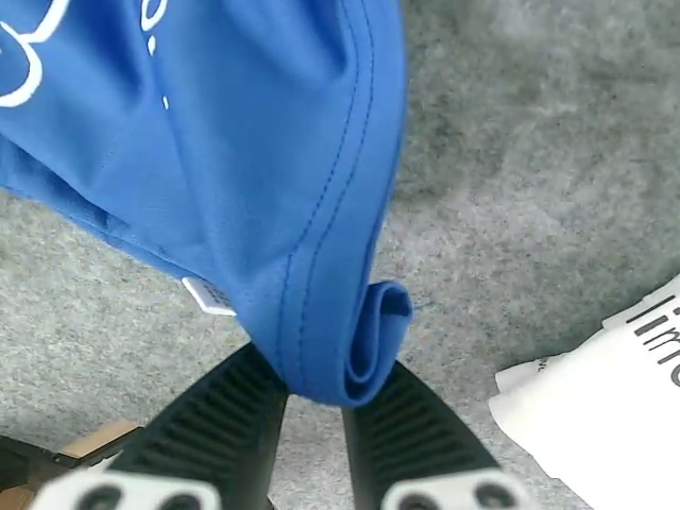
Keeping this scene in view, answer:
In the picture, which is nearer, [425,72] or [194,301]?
[425,72]

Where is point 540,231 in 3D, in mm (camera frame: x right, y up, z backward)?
(73, 9, -184)

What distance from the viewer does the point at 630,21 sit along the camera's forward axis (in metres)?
0.15

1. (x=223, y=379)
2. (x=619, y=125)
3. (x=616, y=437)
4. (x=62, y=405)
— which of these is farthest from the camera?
(x=62, y=405)

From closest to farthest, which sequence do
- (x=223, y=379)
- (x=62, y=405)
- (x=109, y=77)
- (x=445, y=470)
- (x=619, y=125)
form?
(x=445, y=470)
(x=223, y=379)
(x=109, y=77)
(x=619, y=125)
(x=62, y=405)

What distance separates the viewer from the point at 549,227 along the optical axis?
18.3cm

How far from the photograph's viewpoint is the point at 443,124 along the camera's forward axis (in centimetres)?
16.6

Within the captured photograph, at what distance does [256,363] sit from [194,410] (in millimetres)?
23

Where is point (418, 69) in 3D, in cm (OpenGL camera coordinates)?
(2.2, 6.1, -15.8)

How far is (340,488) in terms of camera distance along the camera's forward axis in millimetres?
273

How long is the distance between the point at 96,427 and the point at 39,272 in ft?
0.33

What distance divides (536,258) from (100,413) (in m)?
0.23

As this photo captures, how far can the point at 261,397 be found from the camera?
0.10m

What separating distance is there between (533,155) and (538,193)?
0.049ft

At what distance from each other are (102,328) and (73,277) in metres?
0.03

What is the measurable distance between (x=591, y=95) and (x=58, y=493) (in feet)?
0.57

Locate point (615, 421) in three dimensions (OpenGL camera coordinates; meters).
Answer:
(0.111, -0.069, -0.200)

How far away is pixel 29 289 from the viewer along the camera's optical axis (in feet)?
0.71

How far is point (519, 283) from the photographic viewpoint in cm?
19.6

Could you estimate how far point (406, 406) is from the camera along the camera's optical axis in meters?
0.10

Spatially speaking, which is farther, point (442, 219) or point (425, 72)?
point (442, 219)

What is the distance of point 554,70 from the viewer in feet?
0.51

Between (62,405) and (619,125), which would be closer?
(619,125)
